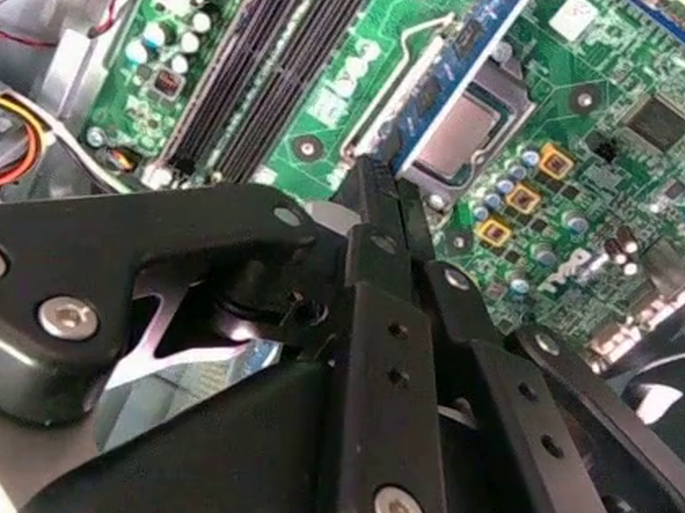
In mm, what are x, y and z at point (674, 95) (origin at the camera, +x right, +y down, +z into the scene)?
(122, -59, 237)

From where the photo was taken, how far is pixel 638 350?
0.236m

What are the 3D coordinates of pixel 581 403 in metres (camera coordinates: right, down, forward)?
(0.041, 0.025, 0.112)

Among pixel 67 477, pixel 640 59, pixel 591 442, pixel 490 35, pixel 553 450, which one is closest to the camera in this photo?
pixel 67 477

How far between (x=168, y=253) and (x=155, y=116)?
0.174m

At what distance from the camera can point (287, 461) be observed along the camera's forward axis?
0.245ft

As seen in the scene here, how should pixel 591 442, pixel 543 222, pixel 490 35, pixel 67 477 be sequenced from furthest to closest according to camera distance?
pixel 543 222 → pixel 490 35 → pixel 591 442 → pixel 67 477

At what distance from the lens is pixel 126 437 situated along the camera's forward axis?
0.991 feet

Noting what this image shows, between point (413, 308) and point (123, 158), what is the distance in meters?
0.189

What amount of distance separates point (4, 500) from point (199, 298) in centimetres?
5.1

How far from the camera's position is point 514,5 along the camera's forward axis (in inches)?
6.57

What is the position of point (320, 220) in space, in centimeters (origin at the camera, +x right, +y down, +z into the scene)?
(-0.5, -0.8, 13.6)

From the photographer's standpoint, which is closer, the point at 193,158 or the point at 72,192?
the point at 193,158

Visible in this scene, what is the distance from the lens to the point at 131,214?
9.6 cm

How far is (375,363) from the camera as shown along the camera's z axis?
8.6cm

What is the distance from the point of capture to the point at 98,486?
0.062m

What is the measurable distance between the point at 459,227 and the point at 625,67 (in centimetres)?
8.6

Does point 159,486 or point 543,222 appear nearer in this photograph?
point 159,486

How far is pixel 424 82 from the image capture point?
185 millimetres

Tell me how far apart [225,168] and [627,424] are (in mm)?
185

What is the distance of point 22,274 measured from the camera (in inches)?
2.99

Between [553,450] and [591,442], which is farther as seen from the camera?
[591,442]
